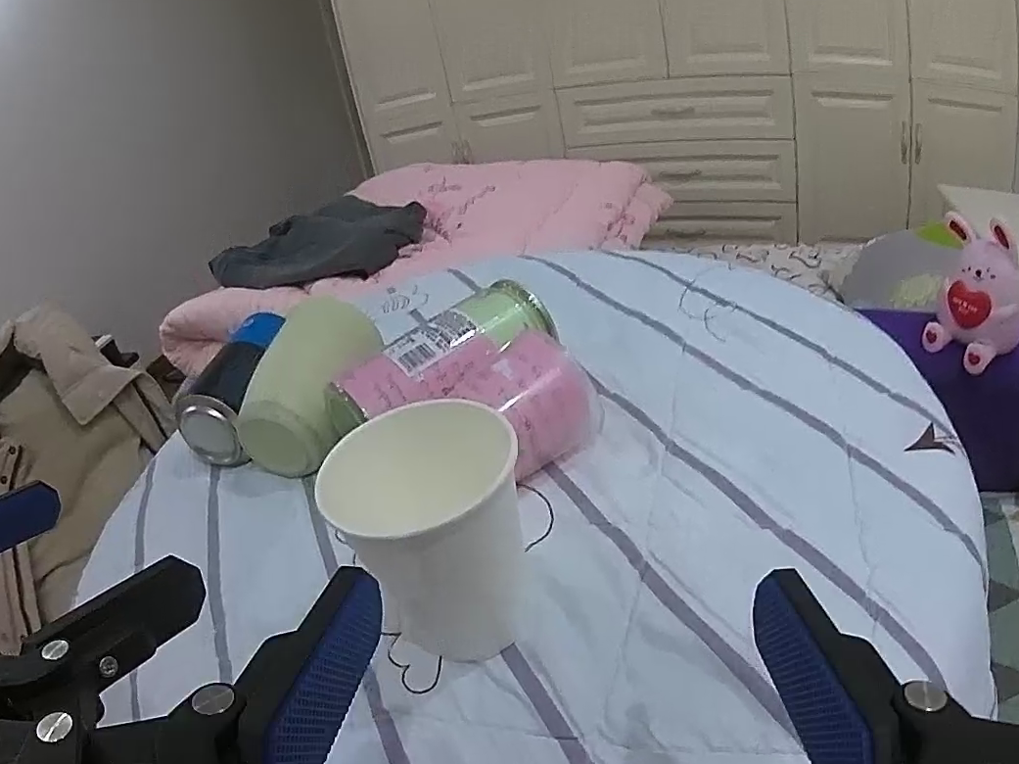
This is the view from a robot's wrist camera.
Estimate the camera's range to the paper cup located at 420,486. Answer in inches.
8.8 inches

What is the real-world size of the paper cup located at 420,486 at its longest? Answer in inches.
3.8 inches

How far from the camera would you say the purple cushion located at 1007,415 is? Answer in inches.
21.7 inches

